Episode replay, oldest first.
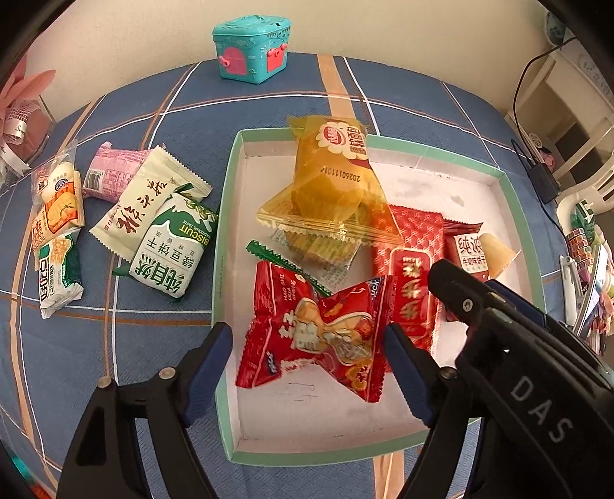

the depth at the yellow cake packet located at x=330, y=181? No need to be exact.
105 mm
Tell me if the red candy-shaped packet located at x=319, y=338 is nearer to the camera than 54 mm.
nope
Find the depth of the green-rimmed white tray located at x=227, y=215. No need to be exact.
146 mm
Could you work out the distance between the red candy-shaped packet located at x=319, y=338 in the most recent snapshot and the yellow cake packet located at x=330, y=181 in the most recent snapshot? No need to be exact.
76 mm
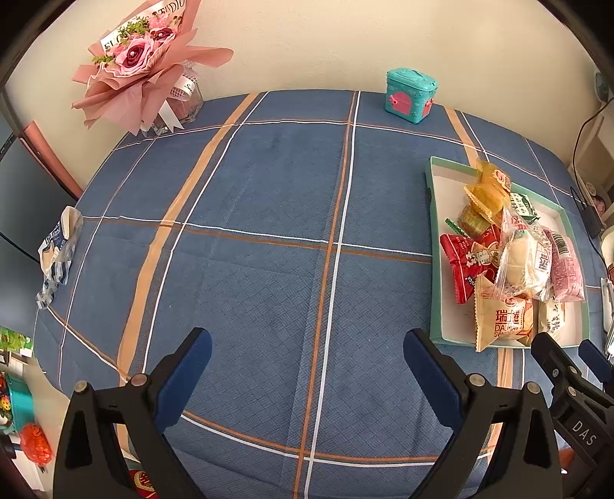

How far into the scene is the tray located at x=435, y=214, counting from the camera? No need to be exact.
225 mm
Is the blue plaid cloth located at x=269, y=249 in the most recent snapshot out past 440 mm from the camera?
nope
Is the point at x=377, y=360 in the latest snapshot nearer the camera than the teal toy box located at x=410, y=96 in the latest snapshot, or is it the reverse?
the point at x=377, y=360 in the latest snapshot
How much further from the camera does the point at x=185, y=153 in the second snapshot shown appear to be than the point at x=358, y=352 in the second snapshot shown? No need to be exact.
151 mm
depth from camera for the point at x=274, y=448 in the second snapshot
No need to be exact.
166 mm
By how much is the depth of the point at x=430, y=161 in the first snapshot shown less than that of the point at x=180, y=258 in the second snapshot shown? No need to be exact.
66 mm
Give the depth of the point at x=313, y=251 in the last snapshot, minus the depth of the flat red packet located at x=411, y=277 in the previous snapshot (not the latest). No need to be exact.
104 mm
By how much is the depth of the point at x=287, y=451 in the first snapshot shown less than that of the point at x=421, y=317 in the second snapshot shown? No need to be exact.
91 mm
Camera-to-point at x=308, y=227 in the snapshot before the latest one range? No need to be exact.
114 mm
